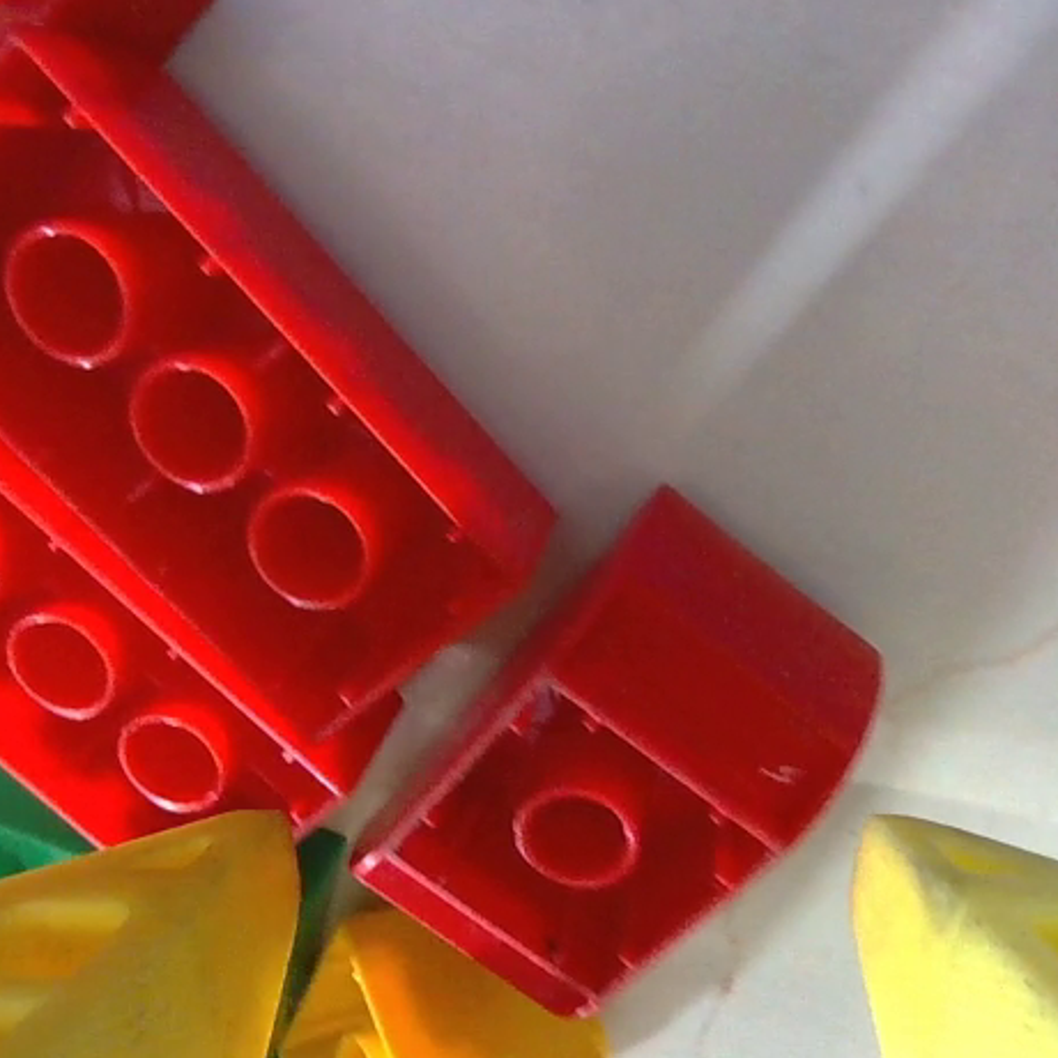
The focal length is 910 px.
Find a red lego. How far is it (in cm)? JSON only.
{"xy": [677, 723], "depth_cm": 8.8}
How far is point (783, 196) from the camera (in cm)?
8.9
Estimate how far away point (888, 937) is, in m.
0.086
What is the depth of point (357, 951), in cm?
12.0
